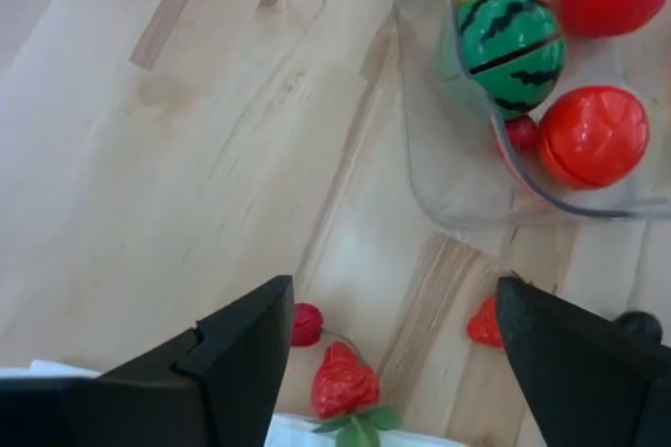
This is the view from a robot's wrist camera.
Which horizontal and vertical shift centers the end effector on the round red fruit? Right 0.106 meters and up 0.026 meters.
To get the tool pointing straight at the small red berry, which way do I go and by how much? Left 0.034 meters and down 0.057 meters.
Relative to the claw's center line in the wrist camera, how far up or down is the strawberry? Down 0.074 meters.
